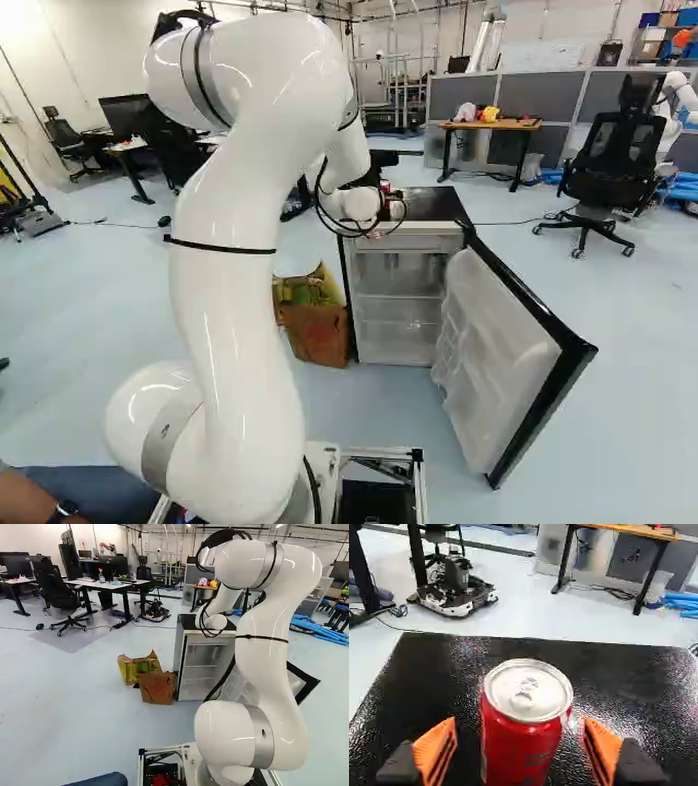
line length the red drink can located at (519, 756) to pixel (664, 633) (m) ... 2.52
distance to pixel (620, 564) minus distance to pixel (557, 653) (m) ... 2.45
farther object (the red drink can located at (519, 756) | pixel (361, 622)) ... pixel (361, 622)
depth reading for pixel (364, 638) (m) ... 1.71
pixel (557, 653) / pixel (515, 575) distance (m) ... 2.92
